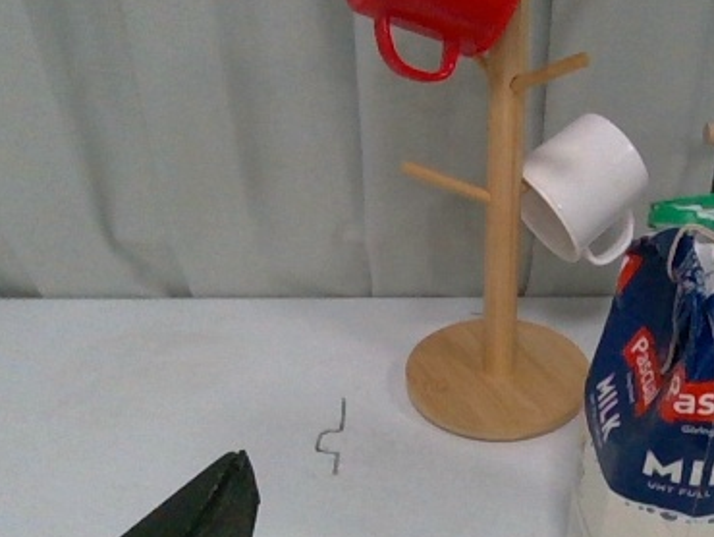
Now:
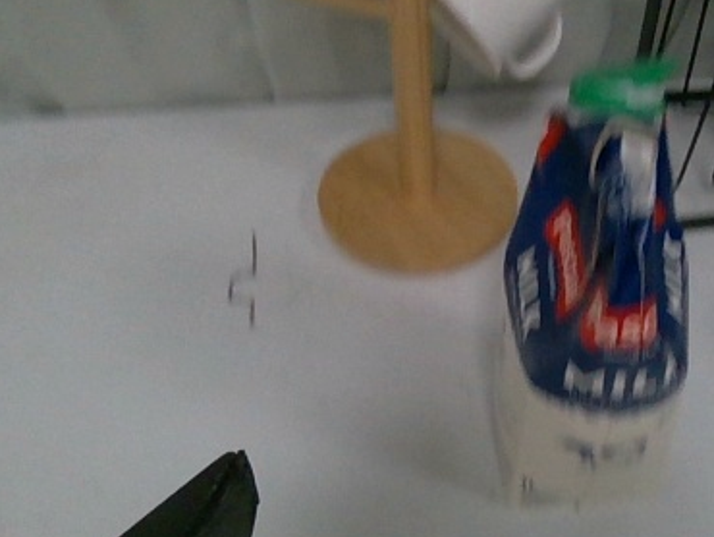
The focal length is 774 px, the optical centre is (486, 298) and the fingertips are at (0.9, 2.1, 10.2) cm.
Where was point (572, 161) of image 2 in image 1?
[648, 281]
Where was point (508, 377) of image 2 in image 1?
[586, 492]
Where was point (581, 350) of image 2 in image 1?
[660, 430]
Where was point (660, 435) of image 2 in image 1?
out of view
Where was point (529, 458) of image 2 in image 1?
out of view
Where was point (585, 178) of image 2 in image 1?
[663, 277]
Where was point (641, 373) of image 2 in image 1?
out of view
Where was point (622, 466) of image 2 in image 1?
out of view
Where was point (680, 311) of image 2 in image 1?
out of view
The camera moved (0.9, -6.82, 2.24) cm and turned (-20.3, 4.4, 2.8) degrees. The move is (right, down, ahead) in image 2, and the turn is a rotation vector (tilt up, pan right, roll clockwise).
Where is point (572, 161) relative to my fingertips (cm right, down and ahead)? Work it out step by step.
In image 1: (648, 281)
Lens distortion: small
Without the rotation = (648, 281) rotated by (20.3, -4.4, -2.8) degrees = (588, -13)
Shift in y = -13 − 161 = -174 px
Pixels from centre = -13 − 298 = -311 px
Depth = (focal length × move down − pixels from centre × move ahead) / shift = (774 × (-6.82) − (-311) × 2.24) / (-174) = (-5278.68 − (-696.64)) / (-174) = -4582.04 / (-174) = 26.3 cm
Right of the camera = (x − centre x) × depth / focal length = (572 − 486) × 26.3 / 774 = 2.9 cm
Down from the camera = (y − centre y) × depth / focal length = (161 − 298) × 26.3 / 774 = -4.7 cm
From the fingertips = (right, down, depth) − fingertips = (2.9, -4.7, 26.3) − (0.9, 2.1, 10.2) = (2.0, -6.8, 16.1) cm
Between the fingers? no
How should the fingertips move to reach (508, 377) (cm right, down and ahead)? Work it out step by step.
In image 1: (586, 492)
Lens distortion: small
Without the rotation = (586, 492) rotated by (20.3, -4.4, -2.8) degrees = (526, 210)
Shift in y = 210 − 377 = -167 px
Pixels from centre = 210 − 298 = -88 px
Depth = (focal length × move down − pixels from centre × move ahead) / shift = (774 × (-6.82) − (-88) × 2.24) / (-167) = (-5278.68 − (-197.12)) / (-167) = -5081.56 / (-167) = 30.4 cm
Right of the camera = (x − centre x) × depth / focal length = (508 − 486) × 30.4 / 774 = 0.9 cm
Down from the camera = (y − centre y) × depth / focal length = (377 − 298) × 30.4 / 774 = 3.1 cm
From the fingertips = (right, down, depth) − fingertips = (0.9, 3.1, 30.4) − (0.9, 2.1, 10.2) = (0.0, 1.0, 20.2) cm
Between the fingers? no
